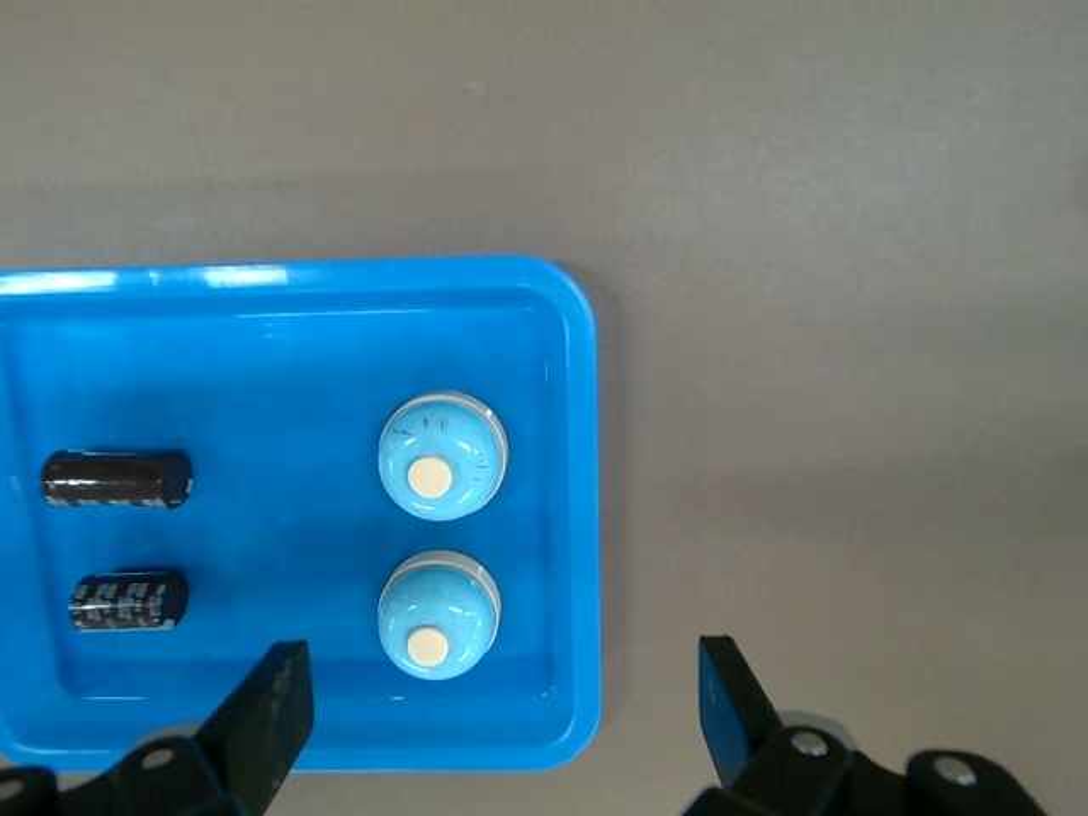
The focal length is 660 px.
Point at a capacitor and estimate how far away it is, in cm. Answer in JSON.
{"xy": [118, 478], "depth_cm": 31.9}
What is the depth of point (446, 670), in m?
0.327
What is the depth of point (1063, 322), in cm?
32.2
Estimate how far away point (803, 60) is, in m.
0.305
